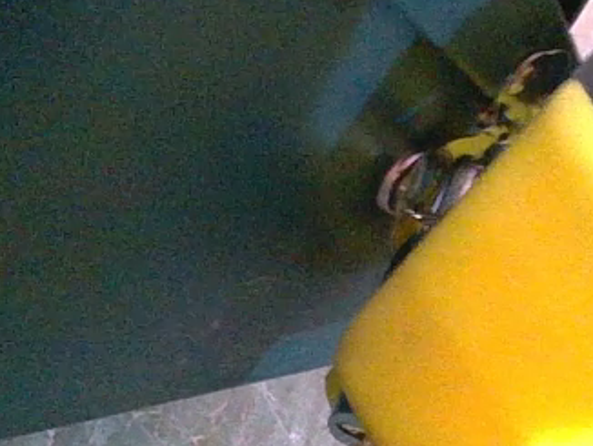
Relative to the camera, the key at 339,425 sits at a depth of 10 cm.
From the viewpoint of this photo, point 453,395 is 7 cm away.
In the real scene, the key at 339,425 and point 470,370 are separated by 3 cm, point to point.
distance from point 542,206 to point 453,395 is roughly 2 cm
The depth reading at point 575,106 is 6 cm.
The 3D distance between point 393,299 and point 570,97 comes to 3 cm.
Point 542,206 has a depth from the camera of 6 cm.
